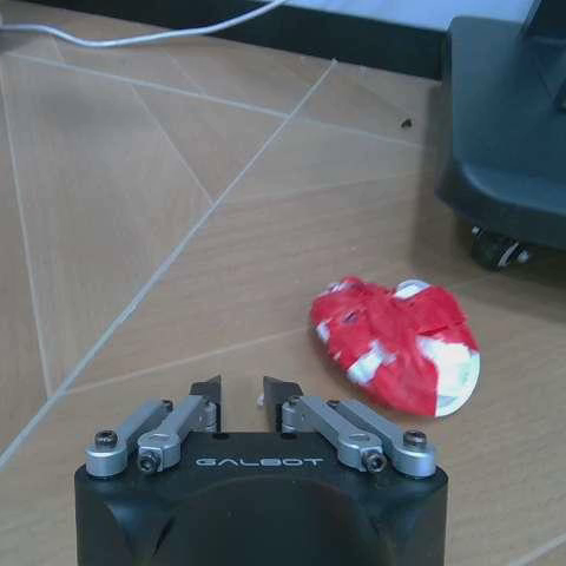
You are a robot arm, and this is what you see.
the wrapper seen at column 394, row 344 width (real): 7.7 cm
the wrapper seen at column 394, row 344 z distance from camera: 22.5 cm
